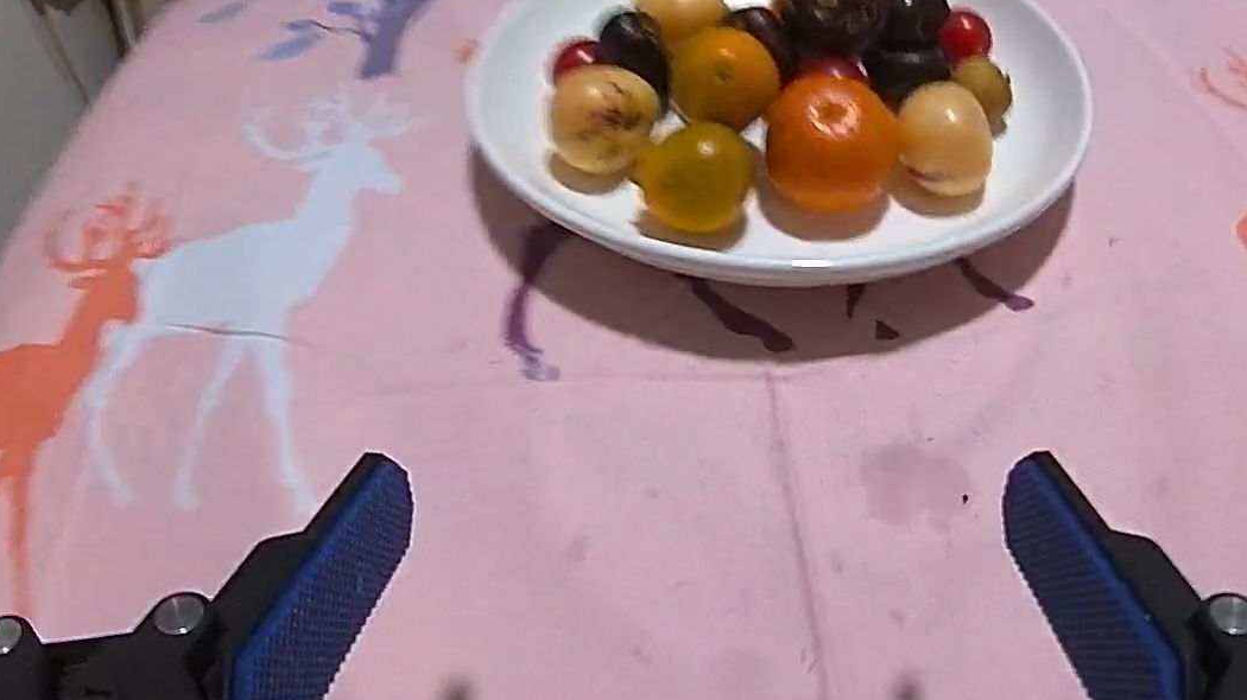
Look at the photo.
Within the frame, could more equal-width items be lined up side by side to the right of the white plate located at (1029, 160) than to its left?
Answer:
no
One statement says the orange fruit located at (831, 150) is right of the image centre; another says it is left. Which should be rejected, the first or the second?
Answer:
the second
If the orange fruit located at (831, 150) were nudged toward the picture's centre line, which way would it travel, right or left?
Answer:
left
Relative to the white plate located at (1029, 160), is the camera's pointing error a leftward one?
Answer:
yes
